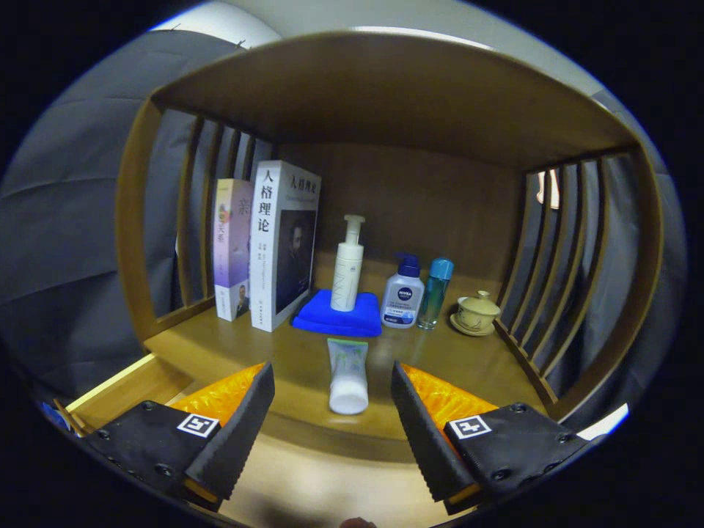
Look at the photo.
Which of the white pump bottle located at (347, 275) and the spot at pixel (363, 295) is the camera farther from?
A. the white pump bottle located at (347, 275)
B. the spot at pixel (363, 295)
B

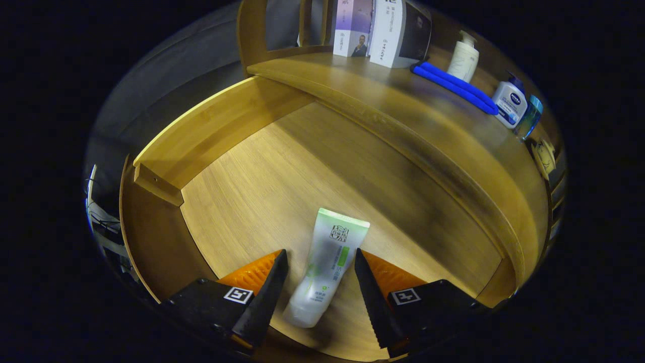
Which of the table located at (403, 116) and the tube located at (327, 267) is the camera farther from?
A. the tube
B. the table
A

